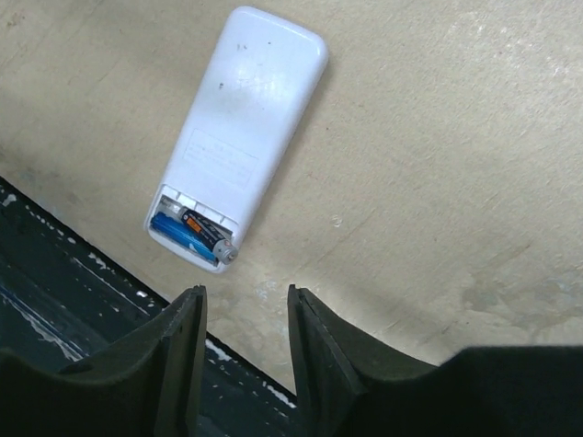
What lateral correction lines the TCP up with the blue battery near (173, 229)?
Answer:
left 4.2 centimeters
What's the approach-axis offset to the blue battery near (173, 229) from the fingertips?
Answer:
6.6 centimeters
